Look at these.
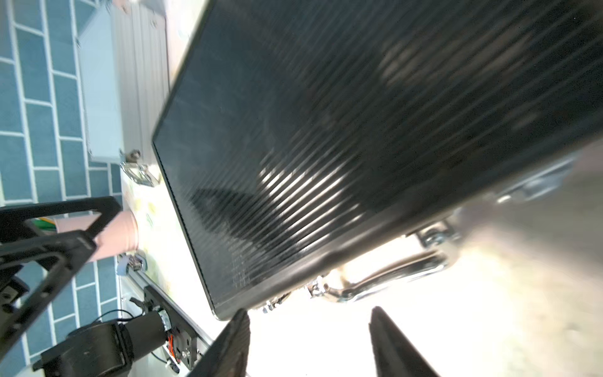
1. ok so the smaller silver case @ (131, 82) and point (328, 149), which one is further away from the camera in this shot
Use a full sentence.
Ranking the smaller silver case @ (131, 82) and point (328, 149) by depth, the farther comes out as the smaller silver case @ (131, 82).
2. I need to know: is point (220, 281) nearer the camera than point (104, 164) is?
yes
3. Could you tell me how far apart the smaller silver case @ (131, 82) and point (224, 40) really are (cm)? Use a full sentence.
Between the smaller silver case @ (131, 82) and point (224, 40), the distance is 22.4 cm.
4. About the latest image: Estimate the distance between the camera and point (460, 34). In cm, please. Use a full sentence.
Point (460, 34) appears at a camera distance of 7.8 cm.
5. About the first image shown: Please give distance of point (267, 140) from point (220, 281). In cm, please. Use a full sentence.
A string stretched from point (267, 140) to point (220, 281) would measure 12.4 cm.
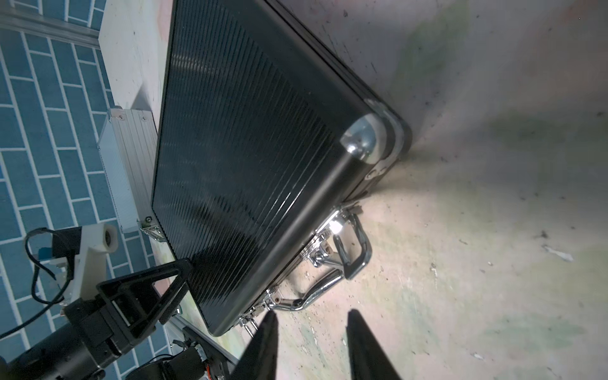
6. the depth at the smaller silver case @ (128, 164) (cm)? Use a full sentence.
Relative to the camera, the smaller silver case @ (128, 164) sits at a depth of 37.5 cm.
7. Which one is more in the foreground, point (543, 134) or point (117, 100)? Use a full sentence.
In the comparison between point (543, 134) and point (117, 100), the closer to the camera is point (543, 134).
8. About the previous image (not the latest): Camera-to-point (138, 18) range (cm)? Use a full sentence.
Looking through the camera, point (138, 18) is about 28.5 cm away.
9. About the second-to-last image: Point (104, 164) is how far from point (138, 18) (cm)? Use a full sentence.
distance from point (138, 18) to point (104, 164) is roughly 38.6 cm
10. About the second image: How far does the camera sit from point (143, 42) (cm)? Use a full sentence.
The scene depth at point (143, 42) is 37.9 cm.
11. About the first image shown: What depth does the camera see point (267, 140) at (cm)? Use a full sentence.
Point (267, 140) sits 13.8 cm from the camera.
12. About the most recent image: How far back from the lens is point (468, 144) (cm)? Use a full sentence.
The distance between the lens and point (468, 144) is 12.0 cm.
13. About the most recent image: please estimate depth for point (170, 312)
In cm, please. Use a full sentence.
Relative to the camera, point (170, 312) sits at a depth of 24.6 cm.
